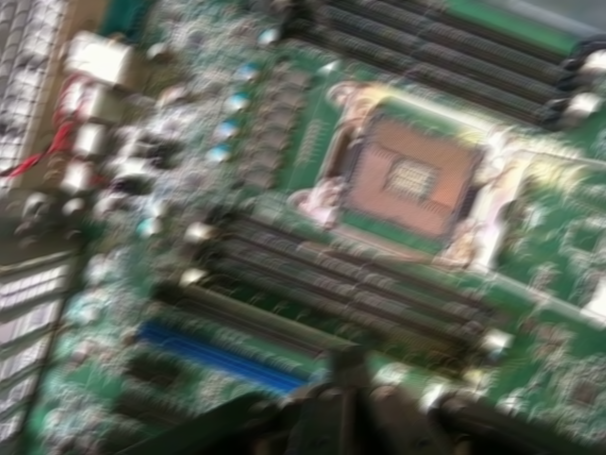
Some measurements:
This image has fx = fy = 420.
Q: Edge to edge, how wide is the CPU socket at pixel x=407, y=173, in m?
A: 0.059
